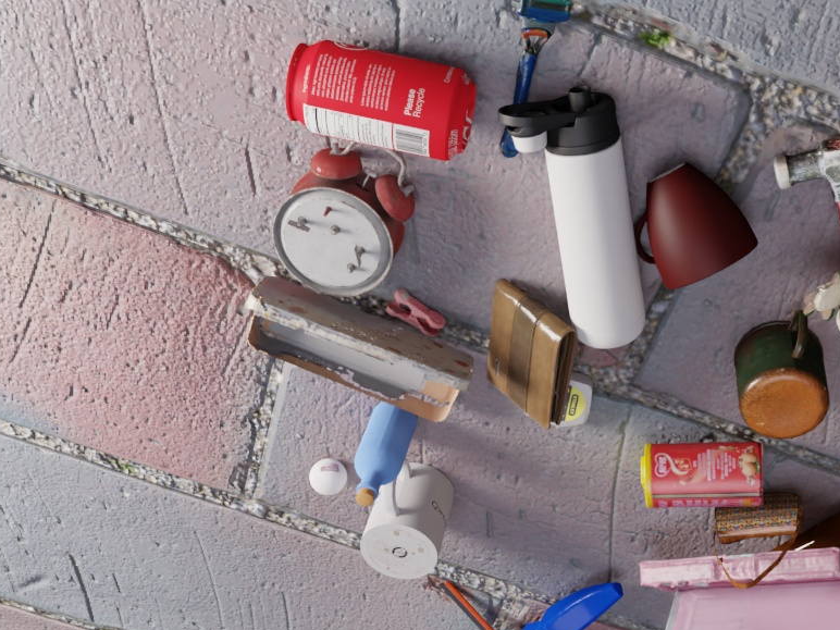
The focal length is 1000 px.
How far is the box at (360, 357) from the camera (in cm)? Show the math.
Endpoints: (246, 299), (465, 390)
Actual span ≈ 22.9 cm
Span in pixels = √((465 - 246)² + (390 - 299)²) = 237 px
Depth = focal length · actual span / span in pixels = 1000 · 22.9 / 237 = 96.6 cm
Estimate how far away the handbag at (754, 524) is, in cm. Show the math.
Endpoints: (764, 493), (763, 578)
Actual span ≈ 8.4 cm
Span in pixels = √((764 - 763)² + (578 - 493)²) = 85 px
Depth = focal length · actual span / span in pixels = 1000 · 8.4 / 85 = 98.8 cm
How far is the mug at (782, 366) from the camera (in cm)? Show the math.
Endpoints: (795, 311), (795, 437)
Actual span ≈ 11.7 cm
Span in pixels = 437 - 311 = 126 px
Depth = focal length · actual span / span in pixels = 1000 · 11.7 / 126 = 92.9 cm
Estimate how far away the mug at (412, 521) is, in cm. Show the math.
Endpoints: (422, 463), (391, 577)
Actual span ≈ 12.8 cm
Span in pixels = √((422 - 391)² + (577 - 463)²) = 118 px
Depth = focal length · actual span / span in pixels = 1000 · 12.8 / 118 = 108.5 cm
